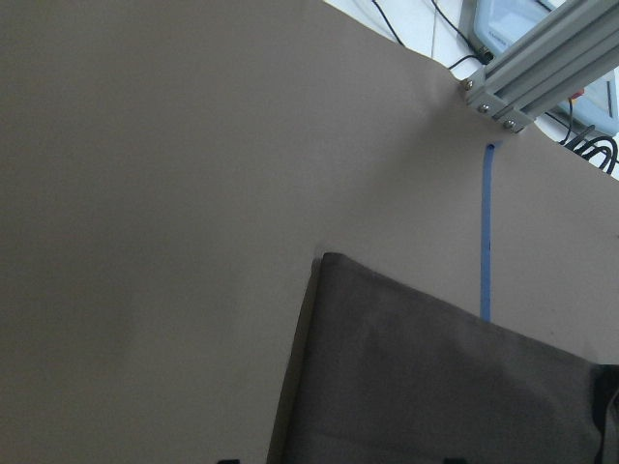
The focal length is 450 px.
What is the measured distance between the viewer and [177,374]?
22.8cm

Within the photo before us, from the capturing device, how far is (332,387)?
262mm

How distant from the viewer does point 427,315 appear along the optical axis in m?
0.313

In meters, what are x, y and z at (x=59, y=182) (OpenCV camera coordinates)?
(-0.130, -0.027, 0.233)

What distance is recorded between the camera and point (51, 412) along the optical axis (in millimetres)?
199

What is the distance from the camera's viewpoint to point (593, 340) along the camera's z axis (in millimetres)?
385

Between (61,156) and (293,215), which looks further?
(293,215)

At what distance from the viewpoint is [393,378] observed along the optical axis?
0.283 m

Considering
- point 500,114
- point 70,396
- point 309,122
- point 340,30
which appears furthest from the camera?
point 500,114

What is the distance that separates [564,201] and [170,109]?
1.225 ft

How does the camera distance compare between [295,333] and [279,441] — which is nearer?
[279,441]

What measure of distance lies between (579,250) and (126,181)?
398 millimetres

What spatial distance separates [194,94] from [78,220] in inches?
4.35

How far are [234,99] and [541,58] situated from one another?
0.803 ft

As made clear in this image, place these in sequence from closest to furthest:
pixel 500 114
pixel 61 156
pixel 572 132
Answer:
pixel 61 156 < pixel 500 114 < pixel 572 132

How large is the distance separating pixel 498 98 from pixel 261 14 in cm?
21.7

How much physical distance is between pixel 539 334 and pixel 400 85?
23.4 centimetres

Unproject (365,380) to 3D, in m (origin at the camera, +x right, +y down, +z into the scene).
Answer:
(0.033, 0.089, 0.273)

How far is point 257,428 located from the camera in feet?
0.776

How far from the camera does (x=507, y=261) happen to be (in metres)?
0.370

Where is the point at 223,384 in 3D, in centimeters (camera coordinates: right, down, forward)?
(-4.5, 7.9, 23.7)

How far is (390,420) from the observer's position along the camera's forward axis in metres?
0.272

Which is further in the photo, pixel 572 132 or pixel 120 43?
pixel 572 132
